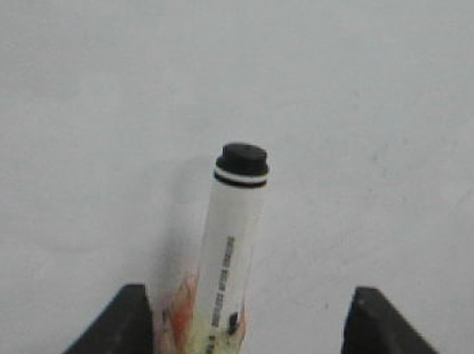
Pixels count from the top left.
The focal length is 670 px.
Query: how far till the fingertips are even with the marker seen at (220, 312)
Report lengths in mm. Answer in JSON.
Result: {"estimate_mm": 67}
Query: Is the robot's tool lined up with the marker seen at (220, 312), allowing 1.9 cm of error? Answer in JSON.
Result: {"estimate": false}
